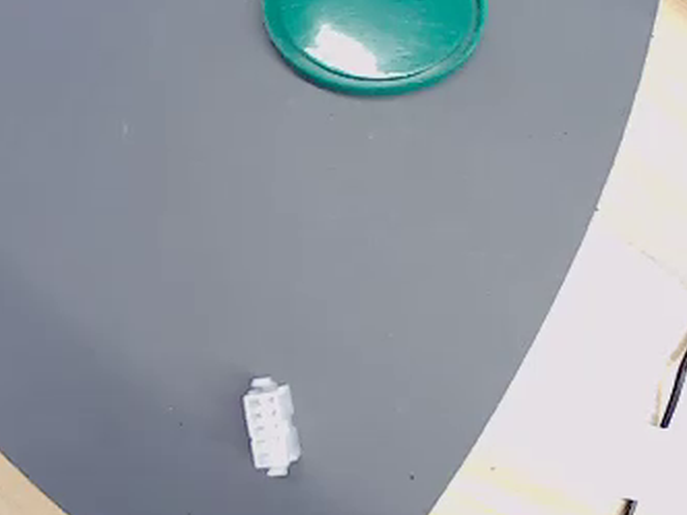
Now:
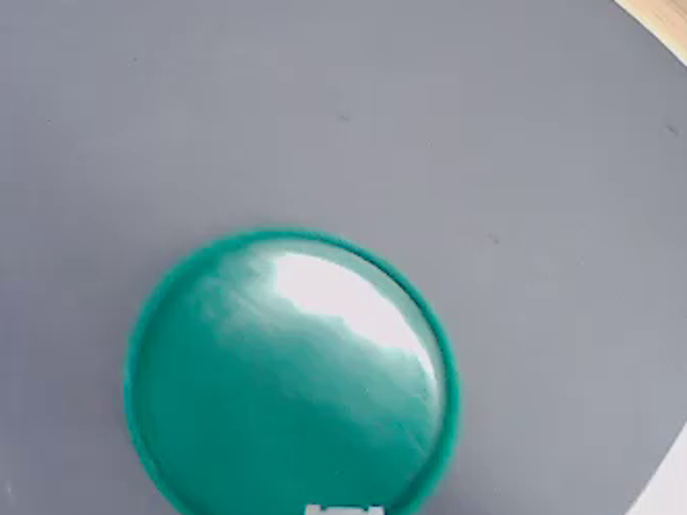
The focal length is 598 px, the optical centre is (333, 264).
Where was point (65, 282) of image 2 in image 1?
out of view
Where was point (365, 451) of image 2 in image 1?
[432, 20]
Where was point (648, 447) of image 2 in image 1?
[627, 51]
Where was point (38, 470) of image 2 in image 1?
[166, 95]
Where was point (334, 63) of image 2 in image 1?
out of view
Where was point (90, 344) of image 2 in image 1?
out of view
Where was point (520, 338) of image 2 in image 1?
out of view
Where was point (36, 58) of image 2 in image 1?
out of view
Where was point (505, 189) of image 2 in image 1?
out of view
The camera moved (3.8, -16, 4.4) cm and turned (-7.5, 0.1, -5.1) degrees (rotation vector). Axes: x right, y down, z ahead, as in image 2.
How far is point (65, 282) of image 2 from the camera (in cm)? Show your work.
Same point in image 1: out of view, so can't triangulate
Depth ≈ 15.0 cm
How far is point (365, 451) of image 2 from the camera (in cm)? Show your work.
Same point in image 1: (432, 20)
Lens distortion: too large to triangulate
Depth ≈ 14.1 cm
